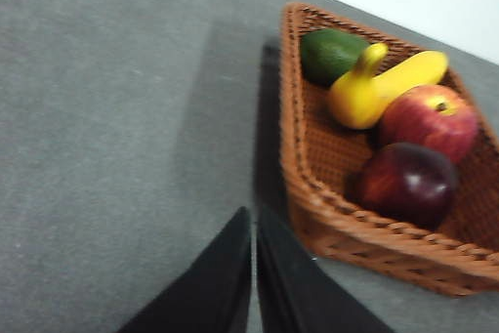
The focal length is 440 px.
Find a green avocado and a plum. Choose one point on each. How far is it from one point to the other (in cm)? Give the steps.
Green avocado: at (330, 54), depth: about 42.3 cm
Plum: at (408, 184), depth: about 28.3 cm
Offset across the image: about 10.5 cm
Depth offset = 42.3 - 28.3 = 14.0 cm
Total distance = sqrt(offset across the image^2 + depth offset^2) = sqrt(10.5^2 + 14.0^2) = 17.5 cm
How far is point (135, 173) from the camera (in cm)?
28.3
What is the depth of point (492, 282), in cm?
27.2
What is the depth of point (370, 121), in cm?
37.3
